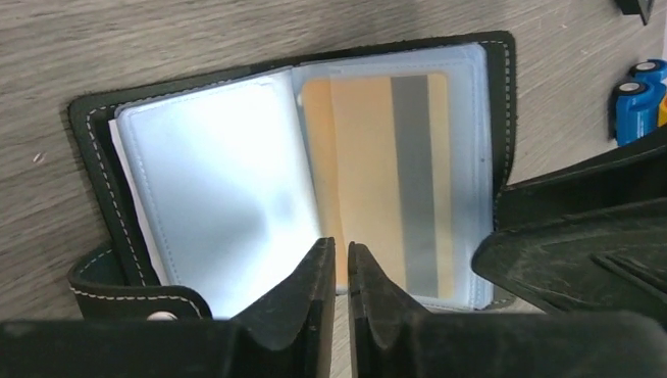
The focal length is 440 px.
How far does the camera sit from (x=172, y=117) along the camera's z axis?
0.134 metres

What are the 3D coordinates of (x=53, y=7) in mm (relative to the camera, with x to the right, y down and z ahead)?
(-73, -47, 117)

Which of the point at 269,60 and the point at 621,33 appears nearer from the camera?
the point at 269,60

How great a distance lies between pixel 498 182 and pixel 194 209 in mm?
104

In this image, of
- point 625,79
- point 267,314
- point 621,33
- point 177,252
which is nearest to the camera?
point 267,314

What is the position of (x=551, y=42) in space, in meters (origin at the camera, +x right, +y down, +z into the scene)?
(0.156, -0.105, 0.309)

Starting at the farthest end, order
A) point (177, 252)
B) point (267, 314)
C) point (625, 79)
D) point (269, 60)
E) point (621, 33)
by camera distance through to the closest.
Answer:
point (625, 79), point (621, 33), point (269, 60), point (177, 252), point (267, 314)

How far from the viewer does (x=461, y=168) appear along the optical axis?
0.150 m

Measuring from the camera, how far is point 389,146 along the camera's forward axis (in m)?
0.157

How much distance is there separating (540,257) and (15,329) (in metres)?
0.133

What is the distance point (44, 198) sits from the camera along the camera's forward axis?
0.123 m

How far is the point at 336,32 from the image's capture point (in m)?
0.180

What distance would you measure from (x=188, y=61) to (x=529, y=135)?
25.1 cm

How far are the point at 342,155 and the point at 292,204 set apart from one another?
0.088 ft

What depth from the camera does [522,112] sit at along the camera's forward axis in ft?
0.978

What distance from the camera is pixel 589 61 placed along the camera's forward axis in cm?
36.2

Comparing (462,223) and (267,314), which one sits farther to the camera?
(462,223)

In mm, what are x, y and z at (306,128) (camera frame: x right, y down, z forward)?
(-10, -23, 168)

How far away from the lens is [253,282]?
0.164 m

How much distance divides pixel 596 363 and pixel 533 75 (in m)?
0.307

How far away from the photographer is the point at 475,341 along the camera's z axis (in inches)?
1.28

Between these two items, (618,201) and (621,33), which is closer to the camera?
(618,201)

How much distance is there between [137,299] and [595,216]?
0.434ft
